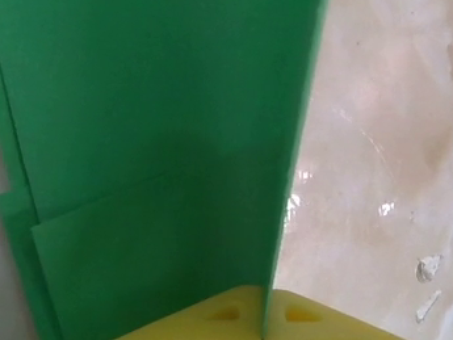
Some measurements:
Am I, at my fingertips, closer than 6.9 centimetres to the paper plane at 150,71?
Yes.
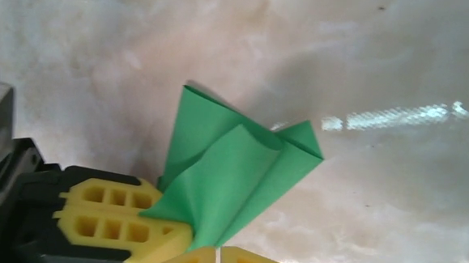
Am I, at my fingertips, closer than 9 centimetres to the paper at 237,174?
Yes.
